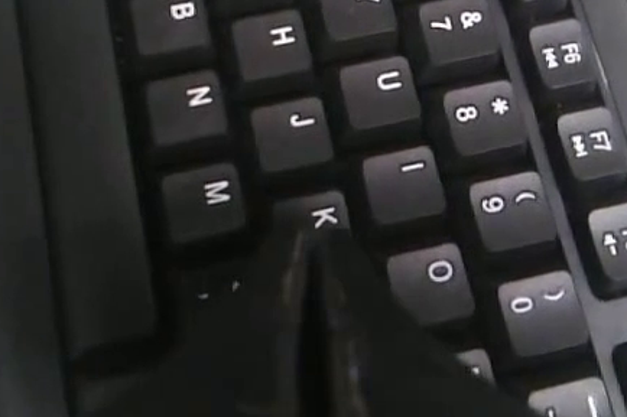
Which way should you move, and how far in each direction, so you point directly at the keyboard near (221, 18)? 18 mm to the left and 42 mm up, roughly.
How far should the end effector advance along its axis to be level with the keyboard? Estimated 44 mm.
